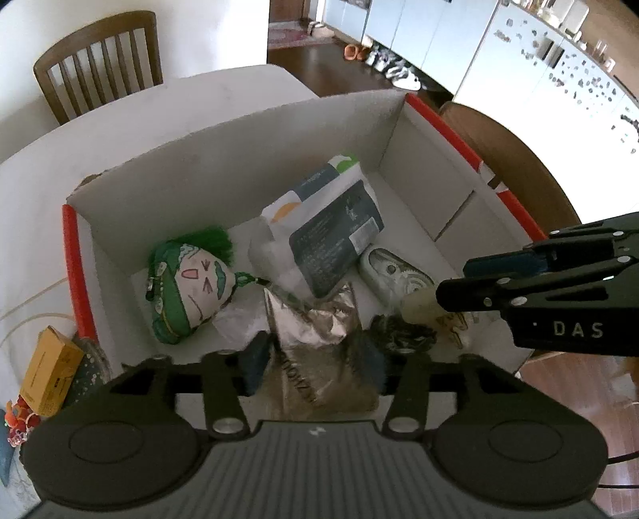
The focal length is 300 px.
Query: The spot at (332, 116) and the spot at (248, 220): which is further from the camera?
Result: the spot at (248, 220)
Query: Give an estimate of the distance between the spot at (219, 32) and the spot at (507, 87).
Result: around 57 in
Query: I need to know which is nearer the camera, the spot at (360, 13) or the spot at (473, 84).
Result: the spot at (473, 84)
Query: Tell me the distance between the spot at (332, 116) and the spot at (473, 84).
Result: around 67 in
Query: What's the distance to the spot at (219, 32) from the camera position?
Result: around 31 in
